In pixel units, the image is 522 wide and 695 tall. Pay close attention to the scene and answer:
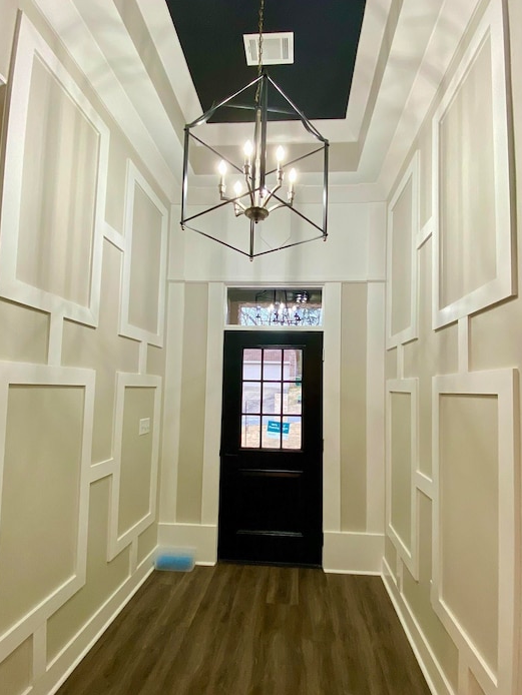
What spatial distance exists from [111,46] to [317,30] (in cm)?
108

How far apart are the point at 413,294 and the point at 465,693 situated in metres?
1.96

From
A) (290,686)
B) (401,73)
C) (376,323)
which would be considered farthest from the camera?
(376,323)

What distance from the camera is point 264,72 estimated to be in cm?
149

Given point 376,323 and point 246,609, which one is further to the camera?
point 376,323

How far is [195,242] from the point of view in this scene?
341cm

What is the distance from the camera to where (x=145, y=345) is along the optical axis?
2.87 m

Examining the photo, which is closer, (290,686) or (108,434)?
(290,686)

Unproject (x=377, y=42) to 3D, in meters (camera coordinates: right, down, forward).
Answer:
(0.64, -1.66, 2.19)

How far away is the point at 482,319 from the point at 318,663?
1928 millimetres

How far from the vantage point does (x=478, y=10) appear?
162 cm

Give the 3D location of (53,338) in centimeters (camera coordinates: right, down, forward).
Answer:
(-96, -3, 180)

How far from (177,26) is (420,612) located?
3456mm

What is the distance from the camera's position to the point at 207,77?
8.20ft

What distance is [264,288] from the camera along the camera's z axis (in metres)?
3.40

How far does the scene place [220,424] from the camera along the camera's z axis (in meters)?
3.23

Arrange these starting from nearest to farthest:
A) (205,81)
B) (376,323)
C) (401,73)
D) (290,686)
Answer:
(290,686) → (401,73) → (205,81) → (376,323)

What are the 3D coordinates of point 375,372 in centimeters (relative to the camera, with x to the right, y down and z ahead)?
(95, 21, 312)

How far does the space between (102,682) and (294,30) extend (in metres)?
3.52

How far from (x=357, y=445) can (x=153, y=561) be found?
6.25 ft

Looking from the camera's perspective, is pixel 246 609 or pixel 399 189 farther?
pixel 399 189

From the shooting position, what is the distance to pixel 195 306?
11.2 ft

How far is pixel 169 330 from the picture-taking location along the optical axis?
3381mm
